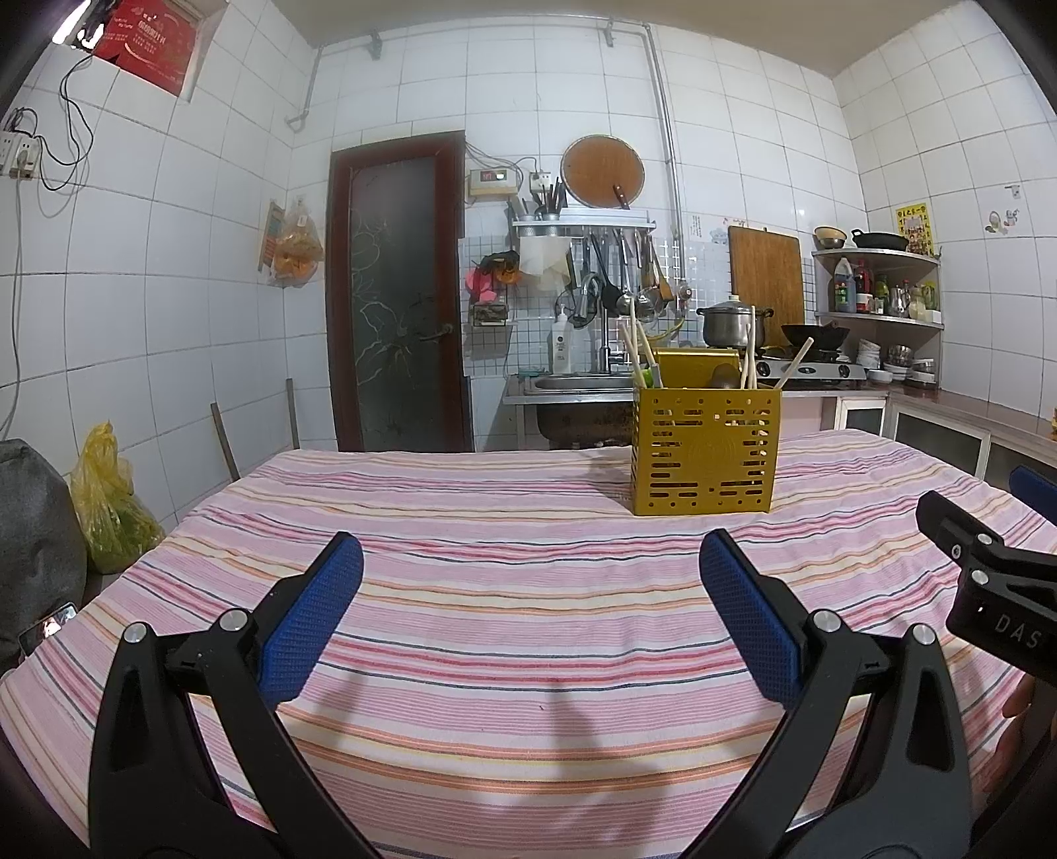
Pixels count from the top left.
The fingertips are 12.2 cm off the table.
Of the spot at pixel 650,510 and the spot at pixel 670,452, the spot at pixel 650,510 is lower.
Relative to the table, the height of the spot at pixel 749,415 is 9.9 cm.
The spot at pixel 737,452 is 6.1 cm above the table.
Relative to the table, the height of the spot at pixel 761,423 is 9.1 cm.
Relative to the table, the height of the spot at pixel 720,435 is 7.8 cm.
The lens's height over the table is 18.6 cm.
